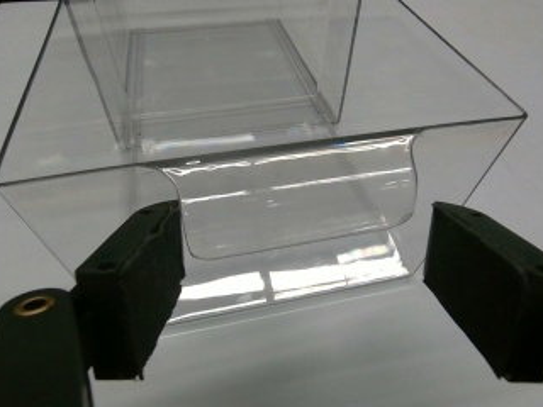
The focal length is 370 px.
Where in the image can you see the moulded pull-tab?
(296, 204)

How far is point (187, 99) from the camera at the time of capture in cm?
28.9

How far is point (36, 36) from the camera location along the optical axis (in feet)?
1.166

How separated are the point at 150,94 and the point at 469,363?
275mm

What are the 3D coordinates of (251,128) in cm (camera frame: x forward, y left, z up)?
(26.6, 1.4, 5.4)

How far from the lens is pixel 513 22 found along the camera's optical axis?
15.76 inches

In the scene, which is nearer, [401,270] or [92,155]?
[401,270]

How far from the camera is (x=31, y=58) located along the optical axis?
327mm

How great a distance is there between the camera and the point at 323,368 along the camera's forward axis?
156mm

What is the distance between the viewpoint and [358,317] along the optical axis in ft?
0.564

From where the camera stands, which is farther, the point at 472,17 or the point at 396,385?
the point at 472,17

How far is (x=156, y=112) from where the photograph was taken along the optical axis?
276mm

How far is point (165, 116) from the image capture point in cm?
27.4

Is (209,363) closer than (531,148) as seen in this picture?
Yes

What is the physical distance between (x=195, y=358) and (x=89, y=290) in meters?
0.106

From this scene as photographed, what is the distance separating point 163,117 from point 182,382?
0.187 metres

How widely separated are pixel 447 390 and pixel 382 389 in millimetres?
27

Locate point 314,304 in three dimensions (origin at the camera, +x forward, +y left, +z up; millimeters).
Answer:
(176, -21, -48)
